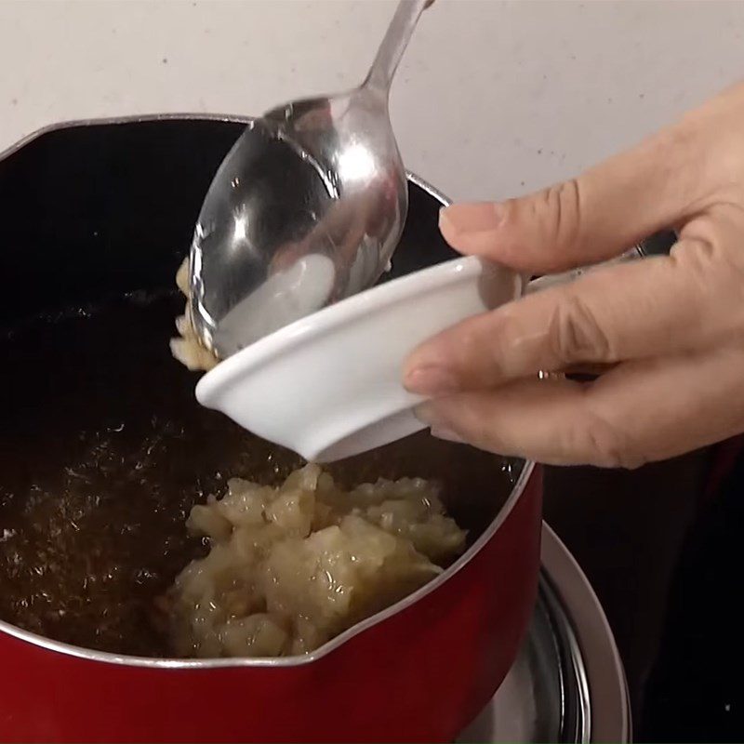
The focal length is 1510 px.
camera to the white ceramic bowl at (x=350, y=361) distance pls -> 34.0 cm.
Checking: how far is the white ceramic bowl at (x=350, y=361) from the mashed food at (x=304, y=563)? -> 10.8 cm.
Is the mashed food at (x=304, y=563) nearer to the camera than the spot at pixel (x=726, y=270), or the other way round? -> The spot at pixel (x=726, y=270).
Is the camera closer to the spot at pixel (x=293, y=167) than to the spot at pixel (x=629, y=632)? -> Yes.
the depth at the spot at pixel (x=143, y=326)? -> 56.7 cm.
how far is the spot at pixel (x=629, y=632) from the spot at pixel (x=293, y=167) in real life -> 20.7 cm.
